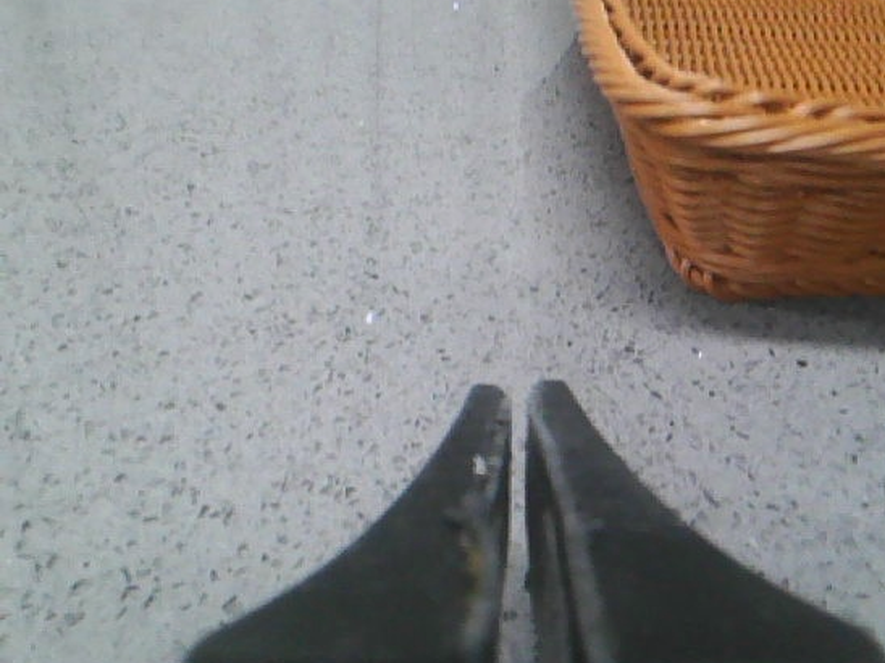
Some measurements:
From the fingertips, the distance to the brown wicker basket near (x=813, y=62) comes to 12.3 inches.
